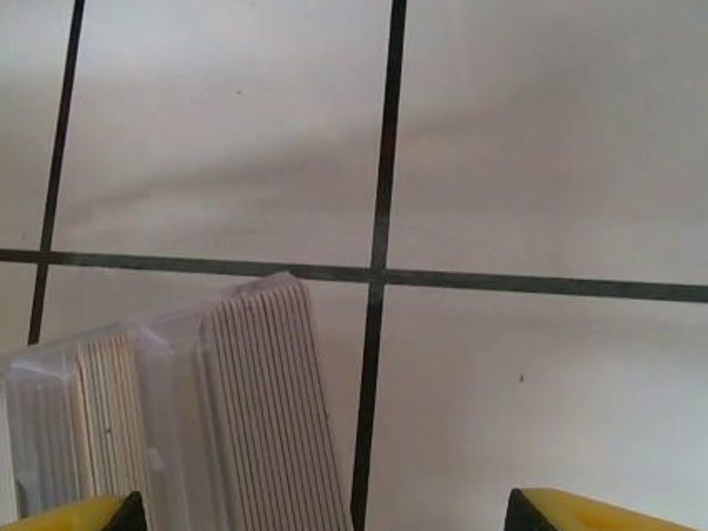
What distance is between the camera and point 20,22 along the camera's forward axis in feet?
0.666

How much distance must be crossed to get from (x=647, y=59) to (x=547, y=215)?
0.043 m

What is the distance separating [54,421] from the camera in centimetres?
12.2

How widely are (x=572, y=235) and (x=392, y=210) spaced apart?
43mm

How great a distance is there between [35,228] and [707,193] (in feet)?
0.584

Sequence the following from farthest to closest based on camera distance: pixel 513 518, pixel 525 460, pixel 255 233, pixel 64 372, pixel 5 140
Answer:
1. pixel 5 140
2. pixel 255 233
3. pixel 525 460
4. pixel 64 372
5. pixel 513 518

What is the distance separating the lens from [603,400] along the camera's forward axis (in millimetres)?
151

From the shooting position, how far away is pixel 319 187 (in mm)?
173

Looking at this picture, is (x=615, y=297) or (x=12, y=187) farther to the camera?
(x=12, y=187)

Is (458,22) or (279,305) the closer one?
(279,305)

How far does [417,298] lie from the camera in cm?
16.3

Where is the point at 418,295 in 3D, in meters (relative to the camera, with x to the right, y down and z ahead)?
(0.016, 0.007, 0.163)

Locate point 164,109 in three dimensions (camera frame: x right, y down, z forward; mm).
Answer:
(-55, -45, 187)

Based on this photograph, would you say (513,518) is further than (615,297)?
No

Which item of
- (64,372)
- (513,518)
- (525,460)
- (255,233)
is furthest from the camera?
(255,233)

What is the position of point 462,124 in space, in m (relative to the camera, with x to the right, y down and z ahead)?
(0.027, -0.035, 0.167)

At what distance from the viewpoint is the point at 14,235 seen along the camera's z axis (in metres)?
0.191

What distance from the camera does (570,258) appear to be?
15.7cm

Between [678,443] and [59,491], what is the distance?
12.9 centimetres

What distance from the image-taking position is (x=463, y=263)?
162 mm

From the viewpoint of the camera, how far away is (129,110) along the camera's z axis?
0.189 meters

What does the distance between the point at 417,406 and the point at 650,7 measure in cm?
11.0
